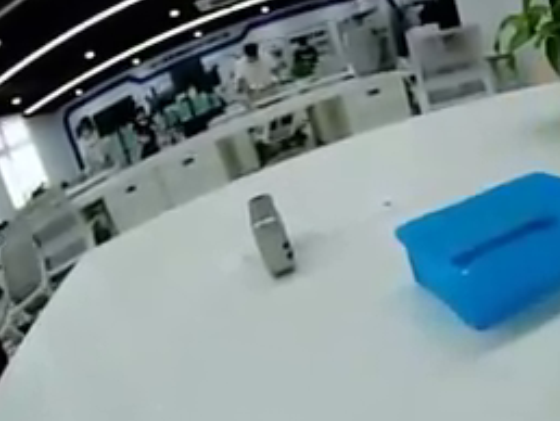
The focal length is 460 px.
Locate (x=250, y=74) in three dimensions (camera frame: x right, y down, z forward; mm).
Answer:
(-430, -1629, 5414)

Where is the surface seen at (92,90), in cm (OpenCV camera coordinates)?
(-264.0, -166.6, 574.8)

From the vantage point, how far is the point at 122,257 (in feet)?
2.987

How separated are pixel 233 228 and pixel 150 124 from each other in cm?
523.9

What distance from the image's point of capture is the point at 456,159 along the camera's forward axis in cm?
67.7

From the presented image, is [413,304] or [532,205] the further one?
[532,205]

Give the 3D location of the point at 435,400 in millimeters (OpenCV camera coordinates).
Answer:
(92, 117, 252)

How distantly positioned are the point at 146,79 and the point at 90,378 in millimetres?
5696

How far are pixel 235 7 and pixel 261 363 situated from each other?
5.683 m

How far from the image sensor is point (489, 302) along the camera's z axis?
286 mm

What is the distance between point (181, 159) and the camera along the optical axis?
268.7 cm

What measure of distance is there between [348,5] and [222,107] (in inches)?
77.32

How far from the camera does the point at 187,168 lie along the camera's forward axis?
8.861 feet

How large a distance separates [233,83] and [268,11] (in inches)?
39.49

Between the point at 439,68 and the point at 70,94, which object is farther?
the point at 70,94

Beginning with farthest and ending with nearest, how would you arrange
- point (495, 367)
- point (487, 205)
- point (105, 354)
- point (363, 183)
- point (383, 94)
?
point (383, 94), point (363, 183), point (105, 354), point (487, 205), point (495, 367)

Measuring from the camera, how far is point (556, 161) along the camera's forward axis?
538 mm

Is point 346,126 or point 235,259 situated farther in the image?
point 346,126

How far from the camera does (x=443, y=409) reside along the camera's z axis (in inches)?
9.53

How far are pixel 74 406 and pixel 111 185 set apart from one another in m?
2.433

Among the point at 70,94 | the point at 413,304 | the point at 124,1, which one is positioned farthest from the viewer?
the point at 70,94

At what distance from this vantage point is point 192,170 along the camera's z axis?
2.706 metres

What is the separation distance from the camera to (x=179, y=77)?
5.589 metres
